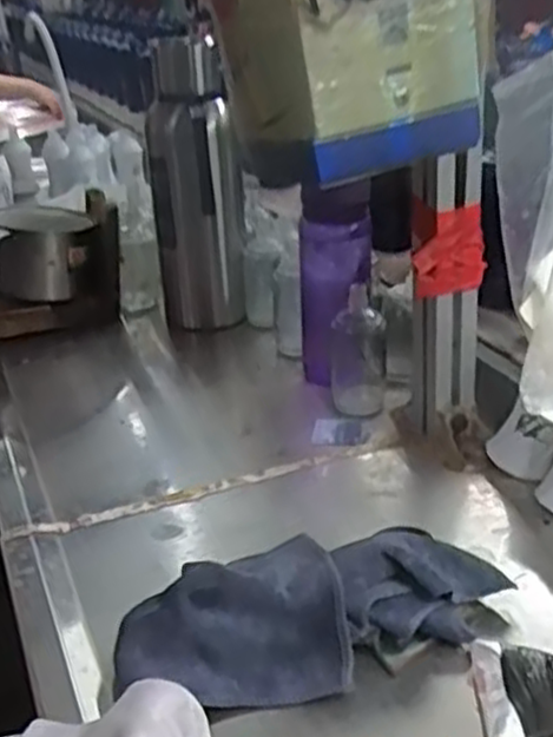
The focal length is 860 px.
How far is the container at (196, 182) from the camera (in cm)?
99.7
